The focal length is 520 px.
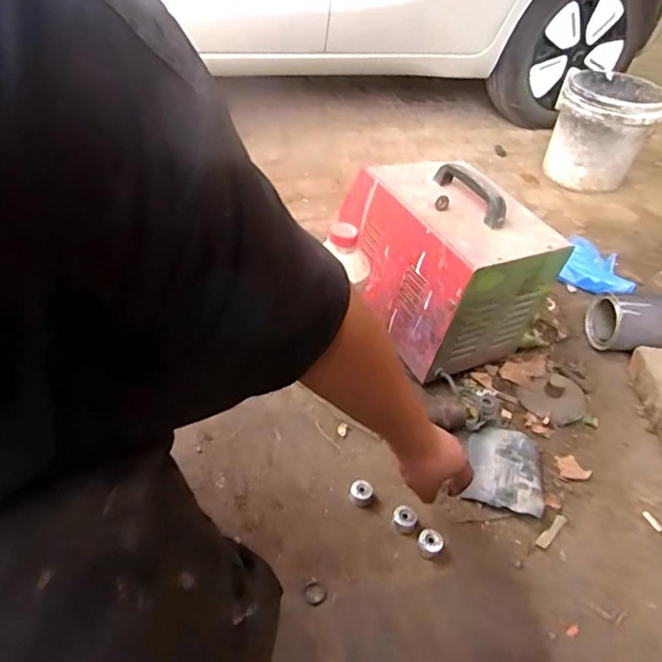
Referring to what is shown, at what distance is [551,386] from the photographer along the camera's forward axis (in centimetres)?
86.8

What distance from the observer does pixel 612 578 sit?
657mm

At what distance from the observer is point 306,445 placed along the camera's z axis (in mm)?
770

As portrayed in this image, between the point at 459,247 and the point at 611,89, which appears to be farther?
the point at 611,89

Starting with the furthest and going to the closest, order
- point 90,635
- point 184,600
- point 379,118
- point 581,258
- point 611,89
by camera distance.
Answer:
1. point 379,118
2. point 611,89
3. point 581,258
4. point 184,600
5. point 90,635

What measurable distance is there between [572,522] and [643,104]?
110.7cm

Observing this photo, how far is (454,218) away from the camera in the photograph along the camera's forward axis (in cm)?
79.3

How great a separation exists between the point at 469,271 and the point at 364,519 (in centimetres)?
36.2

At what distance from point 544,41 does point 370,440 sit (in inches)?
58.80

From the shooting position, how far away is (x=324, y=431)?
78.9 cm

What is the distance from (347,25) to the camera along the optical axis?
1425mm

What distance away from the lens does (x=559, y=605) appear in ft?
2.081

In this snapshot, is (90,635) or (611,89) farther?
(611,89)

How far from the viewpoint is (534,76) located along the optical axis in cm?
168.1

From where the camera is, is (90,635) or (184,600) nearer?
(90,635)

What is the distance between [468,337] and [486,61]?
3.944 ft

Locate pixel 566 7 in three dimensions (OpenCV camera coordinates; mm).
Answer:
(715, -982, 1579)

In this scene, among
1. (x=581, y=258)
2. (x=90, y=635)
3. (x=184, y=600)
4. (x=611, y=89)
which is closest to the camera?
(x=90, y=635)

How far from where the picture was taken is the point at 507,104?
177.5cm

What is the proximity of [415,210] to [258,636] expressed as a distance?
669 millimetres

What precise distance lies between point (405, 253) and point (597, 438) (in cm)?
42.4

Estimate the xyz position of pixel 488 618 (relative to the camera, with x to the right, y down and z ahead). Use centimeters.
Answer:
(18.1, 33.0, 59.8)

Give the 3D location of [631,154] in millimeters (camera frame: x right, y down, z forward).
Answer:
(801, -470, 1387)
